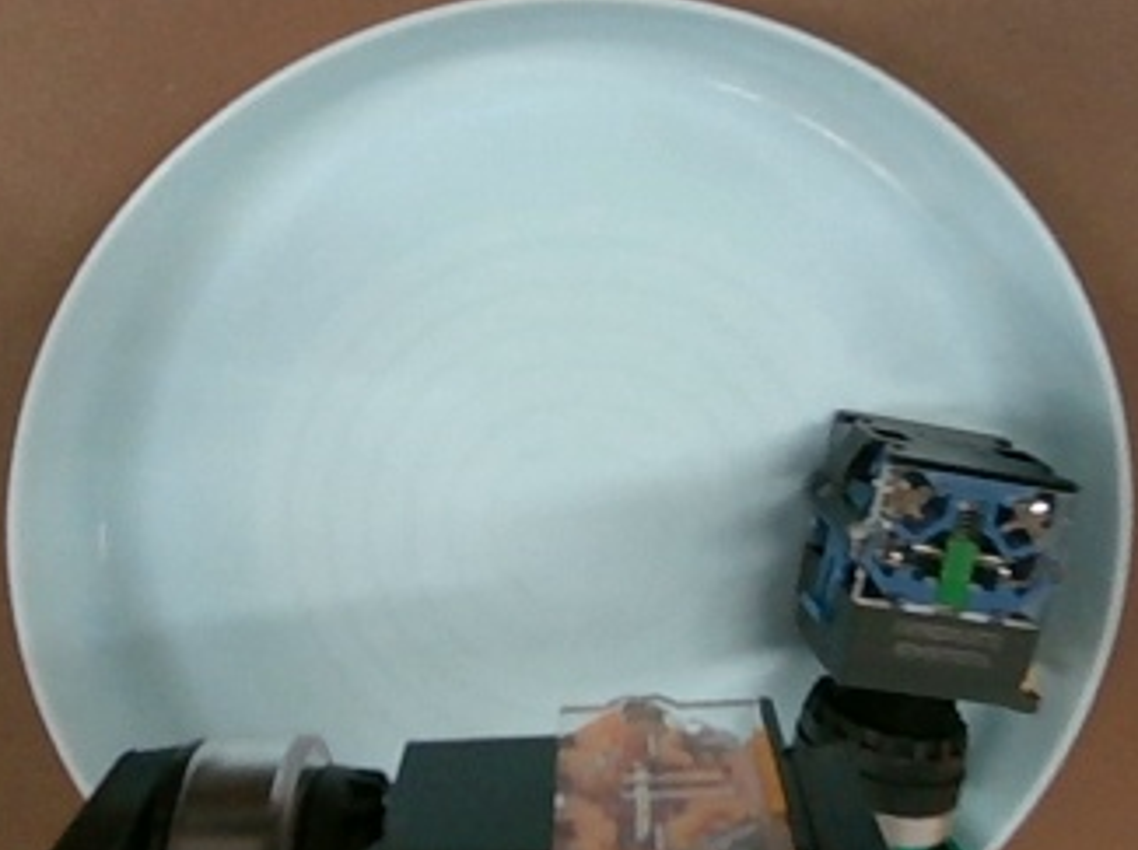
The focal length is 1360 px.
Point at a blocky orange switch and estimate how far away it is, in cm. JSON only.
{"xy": [653, 841], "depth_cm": 12.8}
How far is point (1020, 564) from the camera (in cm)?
21.8
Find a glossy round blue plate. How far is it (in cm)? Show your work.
Pixel: (463, 386)
Endpoints: (35, 366), (1128, 451)
Apparent size = √((1128 - 35)² + (451 - 366)²) = 1096 px
Physical size ≈ 17.7 cm
Depth = focal length × physical size / apparent size = 1360 × 17.7 / 1096 = 22.0 cm
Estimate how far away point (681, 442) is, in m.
0.238
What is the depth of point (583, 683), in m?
0.245
